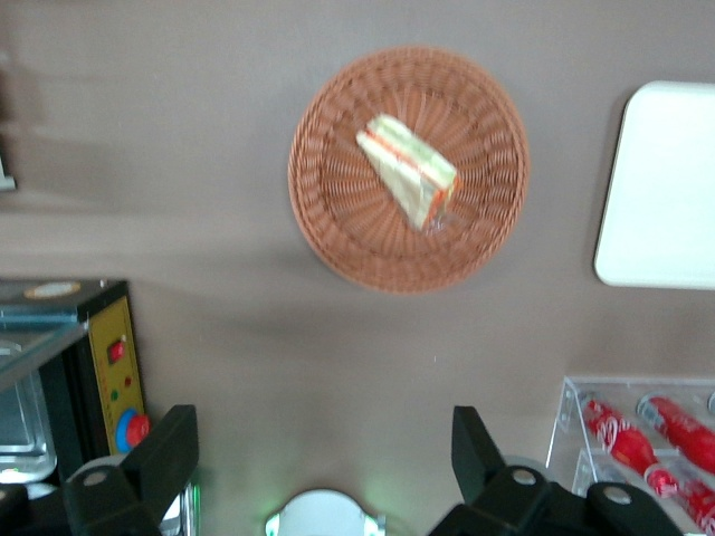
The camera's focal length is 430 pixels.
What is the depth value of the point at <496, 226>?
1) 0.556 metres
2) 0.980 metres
1) 0.556 metres
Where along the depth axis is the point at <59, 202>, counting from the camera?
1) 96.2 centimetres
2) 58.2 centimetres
2) 58.2 centimetres
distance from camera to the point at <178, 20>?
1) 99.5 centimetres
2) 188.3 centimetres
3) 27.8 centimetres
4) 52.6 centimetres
4) 52.6 centimetres
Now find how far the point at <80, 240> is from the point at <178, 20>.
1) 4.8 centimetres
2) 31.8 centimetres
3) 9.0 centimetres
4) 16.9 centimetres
2) 31.8 centimetres
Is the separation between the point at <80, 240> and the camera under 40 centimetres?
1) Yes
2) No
2) No
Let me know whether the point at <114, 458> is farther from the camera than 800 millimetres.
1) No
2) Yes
1) No
